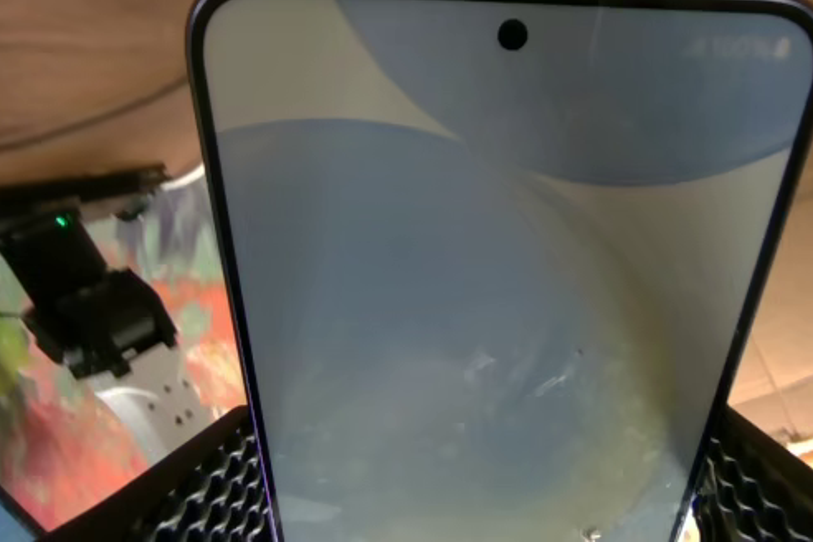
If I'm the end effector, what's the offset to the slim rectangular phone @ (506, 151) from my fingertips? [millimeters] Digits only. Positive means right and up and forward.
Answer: [6, 53, -6]
